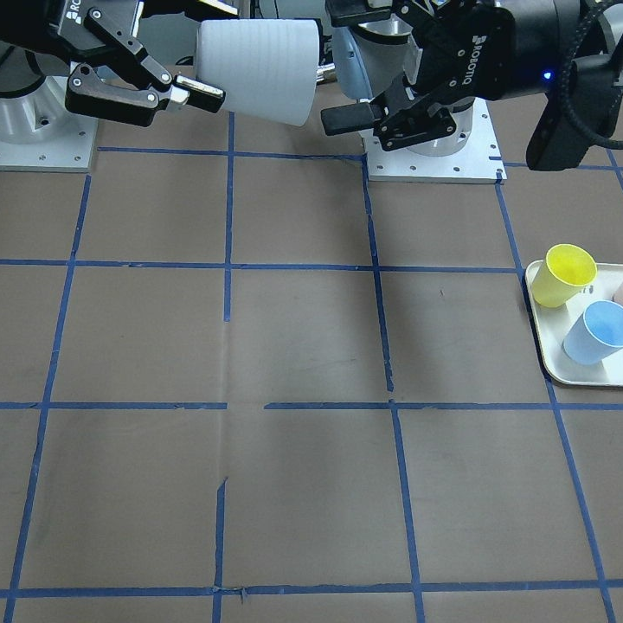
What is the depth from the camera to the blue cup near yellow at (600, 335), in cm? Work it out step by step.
Edges: (577, 362), (622, 308)
Physical size ≈ 9.9 cm
Apparent size = √((622 - 577)² + (362 - 308)²) = 70 px
Focal length ≈ 600 px
Distance from the camera = focal length · physical size / apparent size = 600 · 9.9 / 70 = 84.9 cm
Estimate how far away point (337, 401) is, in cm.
86.3
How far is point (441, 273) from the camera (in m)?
0.98
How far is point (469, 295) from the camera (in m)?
0.97
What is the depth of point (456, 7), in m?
0.39
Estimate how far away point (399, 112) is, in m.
0.45
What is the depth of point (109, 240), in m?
0.98
